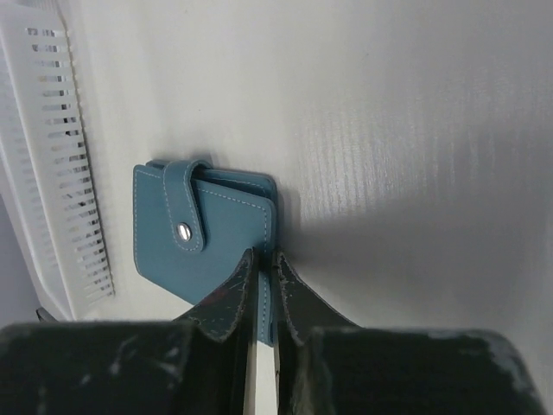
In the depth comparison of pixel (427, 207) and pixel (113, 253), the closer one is pixel (427, 207).
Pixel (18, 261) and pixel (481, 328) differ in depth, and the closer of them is pixel (481, 328).
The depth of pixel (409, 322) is 4.6 inches.
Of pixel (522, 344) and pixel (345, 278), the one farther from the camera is pixel (345, 278).
